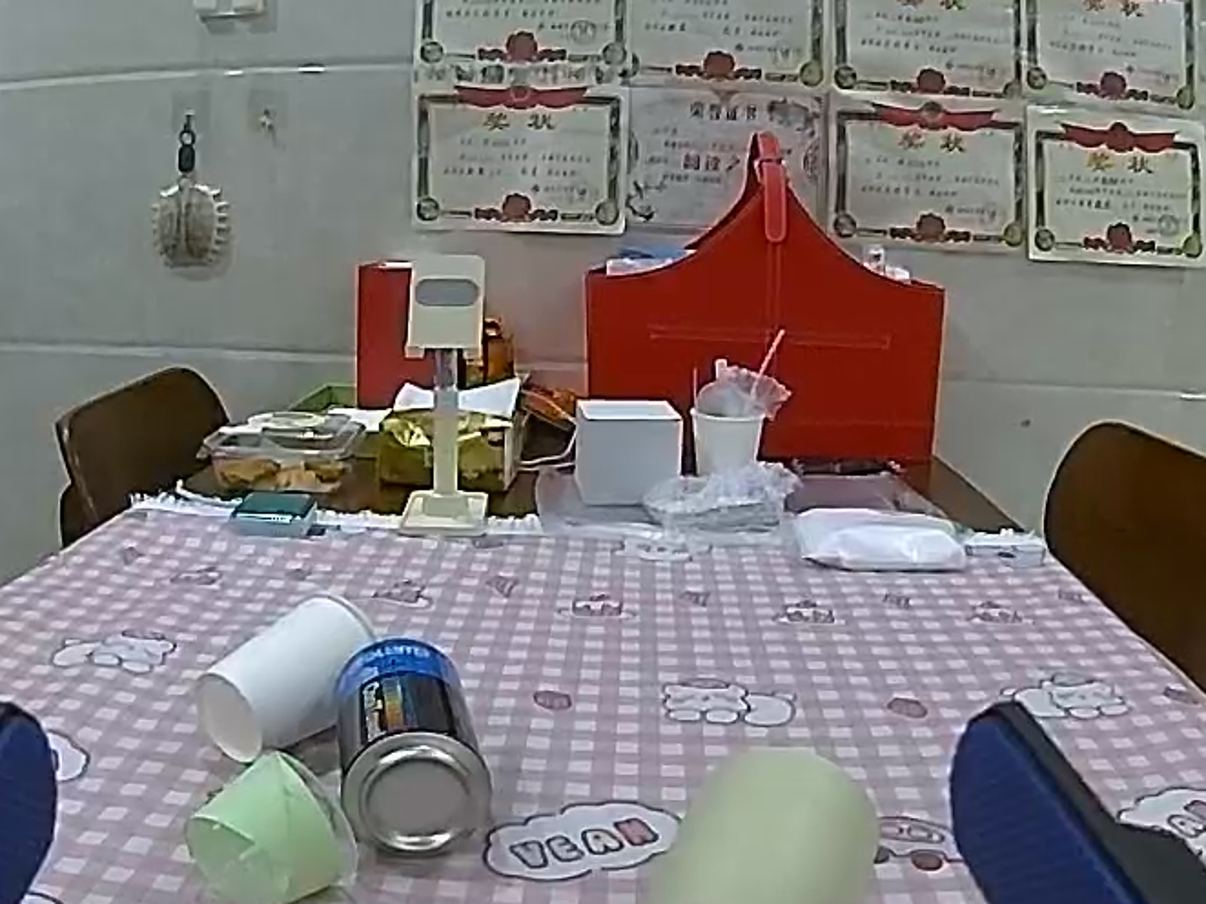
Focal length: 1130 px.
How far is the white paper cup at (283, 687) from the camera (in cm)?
59.9
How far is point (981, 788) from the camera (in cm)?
10.2
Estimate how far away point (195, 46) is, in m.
1.463
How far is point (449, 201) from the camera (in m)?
1.454
